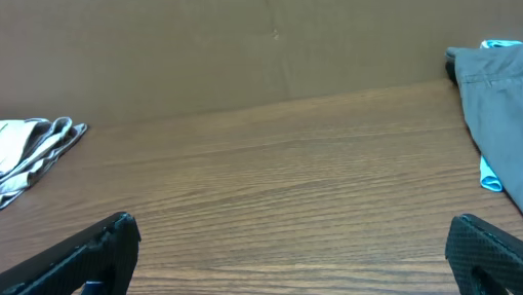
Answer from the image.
If the image were rotated by two quarter turns, would the light blue garment at (x=485, y=181) sit on the left or right?
[A] left [B] right
A
To slide the light blue garment at (x=485, y=181) away from the centre of the photo, which side of it should you push on, right or left?
[A] left [B] right
A
